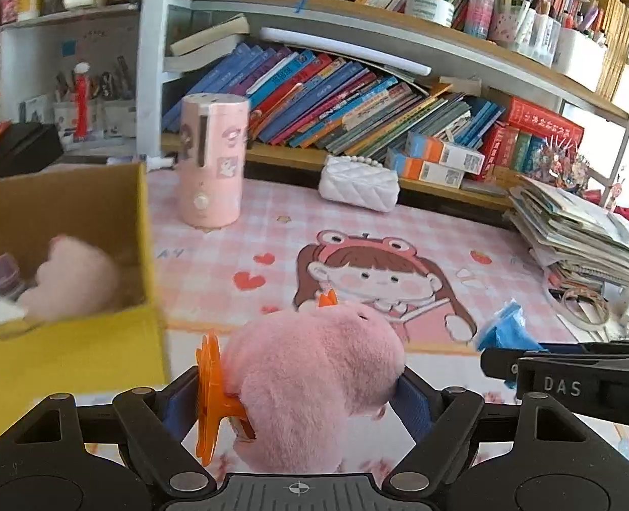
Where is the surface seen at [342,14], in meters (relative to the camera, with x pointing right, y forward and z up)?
(0.053, 0.566, 0.428)

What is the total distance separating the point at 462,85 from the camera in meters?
0.674

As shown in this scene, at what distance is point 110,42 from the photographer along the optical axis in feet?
2.418

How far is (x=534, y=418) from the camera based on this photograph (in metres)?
0.073

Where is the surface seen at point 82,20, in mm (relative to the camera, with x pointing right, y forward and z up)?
(-590, 699, 629)

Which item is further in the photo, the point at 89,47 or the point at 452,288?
the point at 89,47

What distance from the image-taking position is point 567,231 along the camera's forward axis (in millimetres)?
482

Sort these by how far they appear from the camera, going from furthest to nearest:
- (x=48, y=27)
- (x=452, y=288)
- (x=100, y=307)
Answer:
(x=48, y=27) → (x=452, y=288) → (x=100, y=307)

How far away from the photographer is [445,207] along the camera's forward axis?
0.683 metres

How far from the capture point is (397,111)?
0.664m

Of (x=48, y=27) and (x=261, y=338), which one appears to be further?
(x=48, y=27)

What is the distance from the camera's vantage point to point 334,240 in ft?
1.641

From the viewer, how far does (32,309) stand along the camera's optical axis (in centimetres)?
22.2

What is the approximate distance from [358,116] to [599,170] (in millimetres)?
567

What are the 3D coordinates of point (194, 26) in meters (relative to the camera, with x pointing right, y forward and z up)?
(-0.264, 0.710, 0.525)

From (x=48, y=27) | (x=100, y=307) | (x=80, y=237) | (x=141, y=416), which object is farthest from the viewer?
(x=48, y=27)

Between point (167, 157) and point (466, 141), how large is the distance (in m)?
0.575

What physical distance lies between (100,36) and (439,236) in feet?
3.040

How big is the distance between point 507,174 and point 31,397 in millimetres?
897

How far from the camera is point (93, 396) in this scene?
0.591 feet

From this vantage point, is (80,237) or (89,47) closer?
(80,237)

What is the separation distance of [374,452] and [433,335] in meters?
0.161

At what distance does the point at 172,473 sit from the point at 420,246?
20.22 inches
